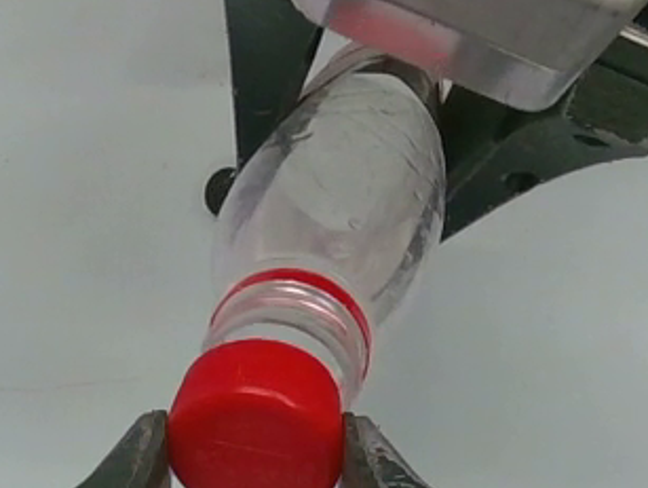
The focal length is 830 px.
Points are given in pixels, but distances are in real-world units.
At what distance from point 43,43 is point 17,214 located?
11.6 centimetres

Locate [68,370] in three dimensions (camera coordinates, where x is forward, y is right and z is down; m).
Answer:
(0.518, -0.165, 0.081)

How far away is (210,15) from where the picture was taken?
505mm

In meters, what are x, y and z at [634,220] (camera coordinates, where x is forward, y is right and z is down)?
(0.397, 0.144, -0.010)

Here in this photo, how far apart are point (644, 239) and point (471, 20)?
31.1 cm

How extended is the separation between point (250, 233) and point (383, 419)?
28.3cm

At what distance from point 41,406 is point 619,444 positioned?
35.2cm

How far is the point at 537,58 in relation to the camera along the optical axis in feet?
0.380

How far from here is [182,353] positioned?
485 millimetres

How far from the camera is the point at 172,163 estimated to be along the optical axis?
503 mm

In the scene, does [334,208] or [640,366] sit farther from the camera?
[640,366]

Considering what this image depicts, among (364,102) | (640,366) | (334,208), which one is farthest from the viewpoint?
(640,366)

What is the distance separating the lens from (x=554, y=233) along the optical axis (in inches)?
16.15

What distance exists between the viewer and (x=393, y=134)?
19.1 cm

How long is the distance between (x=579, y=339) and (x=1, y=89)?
412 mm

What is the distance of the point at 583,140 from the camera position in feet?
0.600

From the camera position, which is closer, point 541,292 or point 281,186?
point 281,186

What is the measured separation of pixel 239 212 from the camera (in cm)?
17.7

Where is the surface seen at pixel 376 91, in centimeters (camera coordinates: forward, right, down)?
(20.2, 1.2, -3.6)

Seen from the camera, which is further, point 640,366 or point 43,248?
point 43,248

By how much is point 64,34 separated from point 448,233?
0.400m

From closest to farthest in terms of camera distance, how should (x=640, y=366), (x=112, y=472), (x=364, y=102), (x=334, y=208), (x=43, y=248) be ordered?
(x=112, y=472), (x=334, y=208), (x=364, y=102), (x=640, y=366), (x=43, y=248)

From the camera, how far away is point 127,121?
0.520 metres
